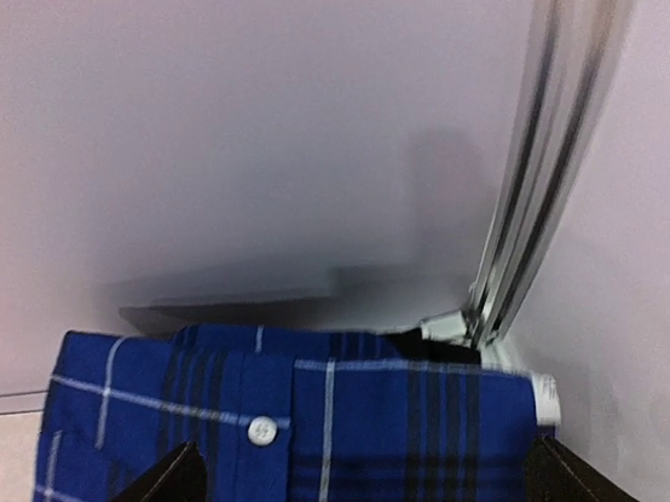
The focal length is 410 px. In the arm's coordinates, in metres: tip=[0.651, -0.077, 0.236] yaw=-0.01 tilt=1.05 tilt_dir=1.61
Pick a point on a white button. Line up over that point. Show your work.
White button: at (264, 427)
Spot straight below the gripper: (384, 487)
Gap right in the picture ~ -0.053 m
Gap up in the picture ~ 0.027 m
Picture right, in the arm's axes = (cos(yaw), sin(yaw)) = (cos(-0.01), sin(-0.01)) = (1.000, -0.010)
Picture up, in the arm's axes = (-sin(yaw), cos(yaw)) = (0.010, 1.000)
Move = gap right * picture right + gap up * picture up = -0.053 * (1.000, -0.010) + 0.027 * (0.010, 1.000) = (-0.053, 0.028) m
Target = tip + move = (0.651, -0.077) + (-0.053, 0.028) = (0.598, -0.049) m
Distance to move = sqrt((-0.053)**2 + 0.028**2) = 0.060 m
Lined up already (within 0.02 m)? 0.060 >= 0.02, so no
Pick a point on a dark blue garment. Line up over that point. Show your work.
Dark blue garment: at (392, 451)
Spot straight below the gripper: (384, 487)
Gap right in the picture ~ 0.004 m
Gap up in the picture ~ 0.016 m
Picture right, in the arm's axes = (cos(yaw), sin(yaw)) = (cos(-0.01), sin(-0.01)) = (1.000, -0.010)
Picture up, in the arm's axes = (-sin(yaw), cos(yaw)) = (0.010, 1.000)
Move = gap right * picture right + gap up * picture up = 0.004 * (1.000, -0.010) + 0.016 * (0.010, 1.000) = (0.004, 0.016) m
Target = tip + move = (0.651, -0.077) + (0.004, 0.016) = (0.655, -0.061) m
Distance to move = sqrt(0.004**2 + 0.016**2) = 0.016 m
Lined up already (within 0.02 m)? 0.016 < 0.02, so yes
